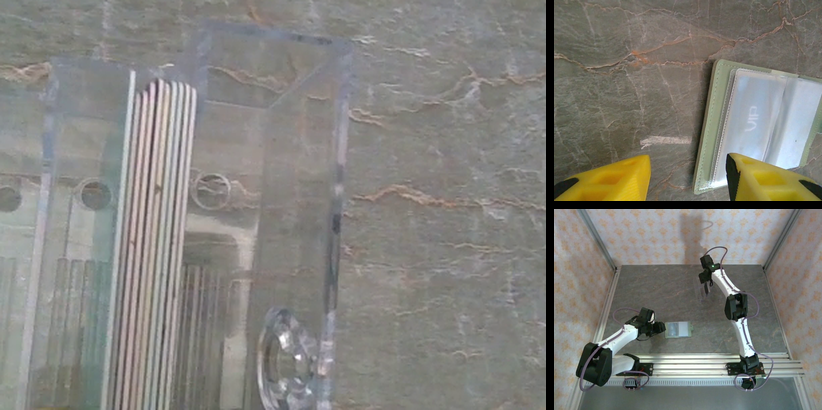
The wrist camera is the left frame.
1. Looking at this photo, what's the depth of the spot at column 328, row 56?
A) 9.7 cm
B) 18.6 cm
B) 18.6 cm
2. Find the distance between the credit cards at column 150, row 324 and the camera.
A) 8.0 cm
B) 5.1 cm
A) 8.0 cm
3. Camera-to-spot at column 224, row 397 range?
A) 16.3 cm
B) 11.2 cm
A) 16.3 cm
